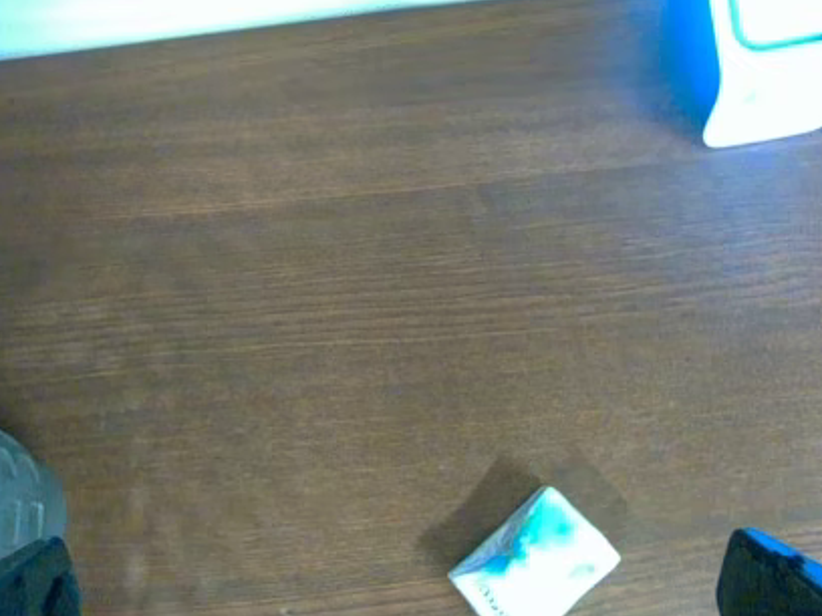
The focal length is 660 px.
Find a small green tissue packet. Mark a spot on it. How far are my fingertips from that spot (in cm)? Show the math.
Where the fingertips would meet: at (396, 571), depth ≈ 9.5 cm
Small green tissue packet: at (546, 556), depth ≈ 33.5 cm
Ahead = object depth - fingertip depth = 33.5 - 9.5 = 24.0 cm
Right of the fingertips ≈ 7.5 cm
Down from the fingertips ≈ 7.7 cm
Straight-line distance = sqrt(ahead^2 + right^2 + down^2) = sqrt(24.0^2 + 7.5^2 + 7.7^2) = 26.3 cm
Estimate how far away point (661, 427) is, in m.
0.38
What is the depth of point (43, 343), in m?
0.42
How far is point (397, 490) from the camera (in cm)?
38.3
